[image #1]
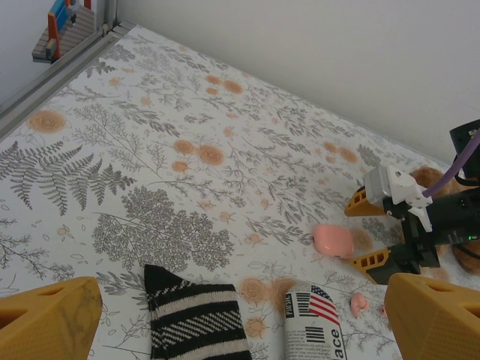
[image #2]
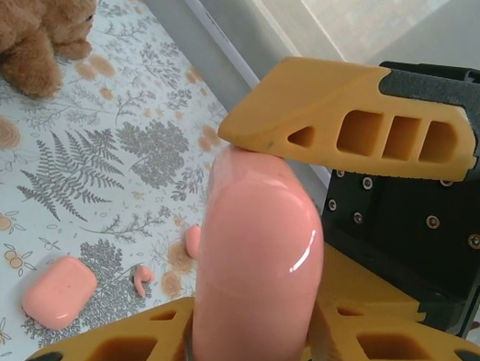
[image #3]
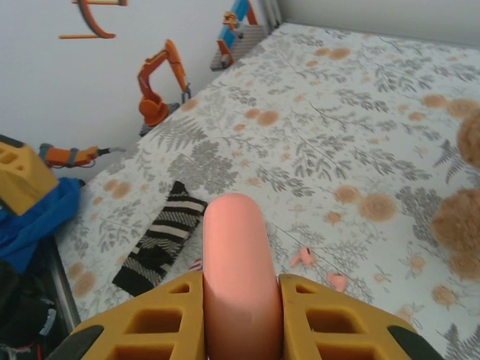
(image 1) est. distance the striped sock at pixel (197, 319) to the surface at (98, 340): 87 mm
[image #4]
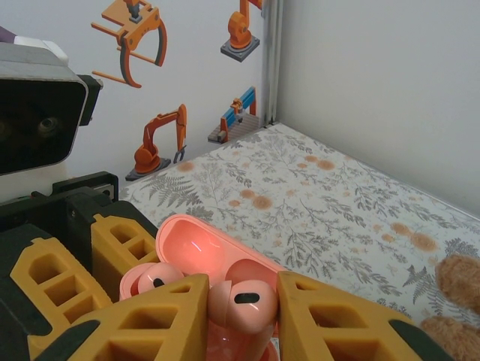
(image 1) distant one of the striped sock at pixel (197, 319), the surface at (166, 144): the surface at (166, 144)
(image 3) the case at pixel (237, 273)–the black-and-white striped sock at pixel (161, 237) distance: 404 mm
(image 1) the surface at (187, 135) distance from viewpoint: 451 mm
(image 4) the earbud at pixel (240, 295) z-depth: 83 mm
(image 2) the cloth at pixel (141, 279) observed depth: 386 mm
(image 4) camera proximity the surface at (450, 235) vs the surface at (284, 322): the surface at (284, 322)
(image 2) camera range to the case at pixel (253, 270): 53 mm
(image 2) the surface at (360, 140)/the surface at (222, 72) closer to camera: the surface at (360, 140)
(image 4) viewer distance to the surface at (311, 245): 509 mm
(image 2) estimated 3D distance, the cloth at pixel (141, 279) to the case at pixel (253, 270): 361 mm
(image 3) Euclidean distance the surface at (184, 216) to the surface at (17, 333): 259 mm
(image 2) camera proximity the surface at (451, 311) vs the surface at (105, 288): the surface at (451, 311)
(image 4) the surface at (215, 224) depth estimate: 553 mm
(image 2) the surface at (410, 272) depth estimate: 131 mm
